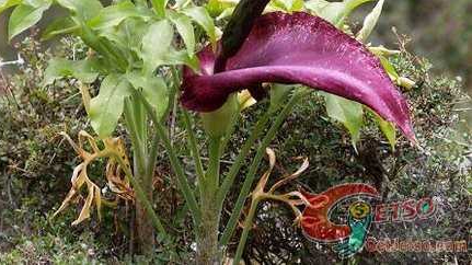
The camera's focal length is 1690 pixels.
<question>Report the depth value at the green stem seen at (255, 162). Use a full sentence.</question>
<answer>The green stem seen at (255, 162) sits 2.4 m from the camera.</answer>
